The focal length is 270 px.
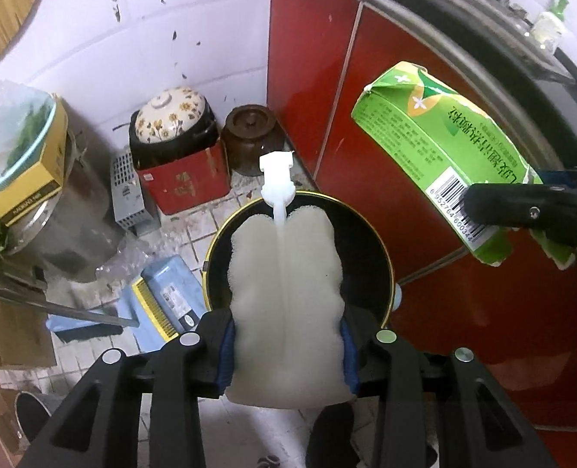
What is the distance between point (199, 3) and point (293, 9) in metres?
0.263

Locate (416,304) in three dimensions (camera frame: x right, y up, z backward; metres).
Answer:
(0.287, -0.160, -0.530)

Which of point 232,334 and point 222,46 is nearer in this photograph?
point 232,334

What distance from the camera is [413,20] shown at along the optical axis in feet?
0.774

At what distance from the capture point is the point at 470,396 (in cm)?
4.7

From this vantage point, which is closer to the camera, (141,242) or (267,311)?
(267,311)

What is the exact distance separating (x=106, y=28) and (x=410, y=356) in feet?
2.730

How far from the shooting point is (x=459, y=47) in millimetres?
192

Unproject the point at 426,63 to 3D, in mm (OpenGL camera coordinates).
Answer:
(187, 227, -266)

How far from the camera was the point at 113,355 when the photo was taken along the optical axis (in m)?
0.064

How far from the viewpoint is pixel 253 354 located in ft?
0.267

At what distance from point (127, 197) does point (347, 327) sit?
2.779 feet

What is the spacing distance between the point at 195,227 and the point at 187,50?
1.921 ft

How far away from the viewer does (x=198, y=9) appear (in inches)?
19.41

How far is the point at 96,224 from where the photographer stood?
2.162 feet

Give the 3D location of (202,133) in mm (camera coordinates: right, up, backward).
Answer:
(-235, 272, -657)

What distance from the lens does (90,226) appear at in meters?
0.634

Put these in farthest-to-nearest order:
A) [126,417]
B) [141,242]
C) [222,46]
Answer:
[141,242]
[222,46]
[126,417]

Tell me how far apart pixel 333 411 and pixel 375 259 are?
0.556 meters

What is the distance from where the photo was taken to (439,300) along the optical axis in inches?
17.68

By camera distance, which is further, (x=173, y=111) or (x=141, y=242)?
(x=141, y=242)

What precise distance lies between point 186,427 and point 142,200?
82.1 cm

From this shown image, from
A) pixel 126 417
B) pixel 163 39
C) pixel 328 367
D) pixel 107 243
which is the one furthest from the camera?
pixel 107 243
